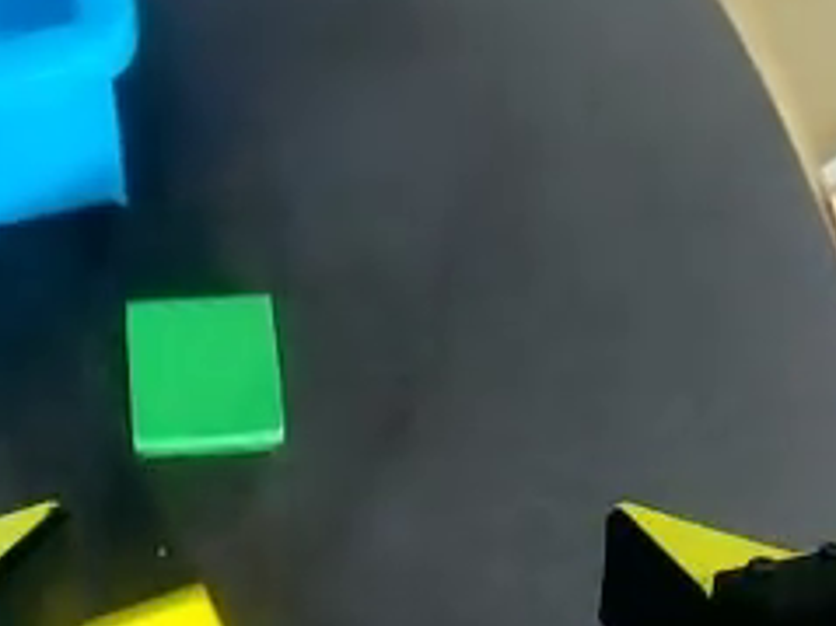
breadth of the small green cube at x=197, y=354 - 2.9 centimetres.
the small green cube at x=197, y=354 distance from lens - 14.2 centimetres.
